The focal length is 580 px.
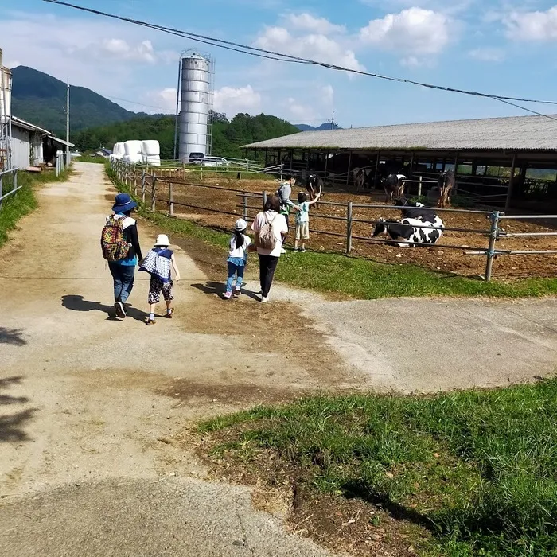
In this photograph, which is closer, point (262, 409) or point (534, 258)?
point (262, 409)

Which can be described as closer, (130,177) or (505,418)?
(505,418)

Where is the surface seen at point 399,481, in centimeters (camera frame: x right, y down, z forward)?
(77, 128, 365)

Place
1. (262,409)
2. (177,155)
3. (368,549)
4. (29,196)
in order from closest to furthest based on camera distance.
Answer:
(368,549), (262,409), (29,196), (177,155)

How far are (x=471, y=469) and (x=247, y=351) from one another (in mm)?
2883

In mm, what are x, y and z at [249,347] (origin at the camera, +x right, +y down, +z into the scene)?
(-317, 752, 6320)

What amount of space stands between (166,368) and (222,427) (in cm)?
139

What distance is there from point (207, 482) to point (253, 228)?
5005 millimetres

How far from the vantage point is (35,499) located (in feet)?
11.2

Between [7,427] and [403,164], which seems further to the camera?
[403,164]

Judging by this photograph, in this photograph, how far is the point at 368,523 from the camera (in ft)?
10.8

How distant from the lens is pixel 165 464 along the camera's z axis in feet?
12.7

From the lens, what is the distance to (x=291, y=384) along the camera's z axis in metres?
5.35

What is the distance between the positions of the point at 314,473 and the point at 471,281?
6.66m

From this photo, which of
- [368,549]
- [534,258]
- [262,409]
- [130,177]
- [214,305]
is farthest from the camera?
[130,177]

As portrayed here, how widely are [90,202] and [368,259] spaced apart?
1249 centimetres

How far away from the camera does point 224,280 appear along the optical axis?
9445 mm

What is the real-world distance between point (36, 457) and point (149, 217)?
12.5 meters

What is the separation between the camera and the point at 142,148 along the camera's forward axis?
2266 inches

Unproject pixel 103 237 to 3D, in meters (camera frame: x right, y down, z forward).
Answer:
(-2.02, -0.47, 6.68)

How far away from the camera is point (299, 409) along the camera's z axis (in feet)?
15.2

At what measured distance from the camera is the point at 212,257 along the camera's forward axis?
36.7ft

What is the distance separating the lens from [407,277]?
9781mm
